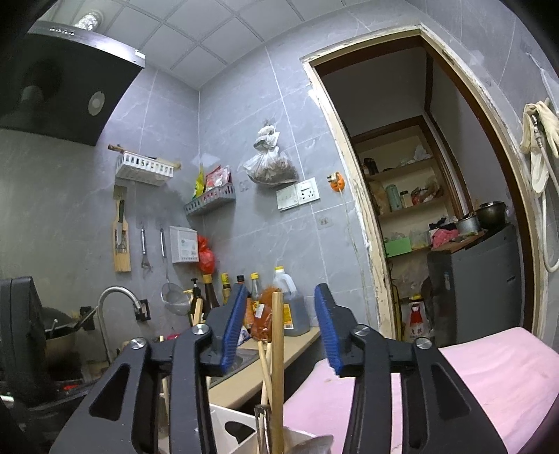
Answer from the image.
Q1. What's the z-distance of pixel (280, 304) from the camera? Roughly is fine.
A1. 14 centimeters.

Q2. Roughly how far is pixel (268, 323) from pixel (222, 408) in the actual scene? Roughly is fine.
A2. 54 centimeters.

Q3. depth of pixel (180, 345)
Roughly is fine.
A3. 7 centimeters.

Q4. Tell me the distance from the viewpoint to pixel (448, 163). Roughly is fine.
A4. 137 centimeters.

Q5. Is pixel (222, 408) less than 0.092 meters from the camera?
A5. No.

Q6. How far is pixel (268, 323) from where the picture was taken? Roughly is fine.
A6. 67 centimeters.

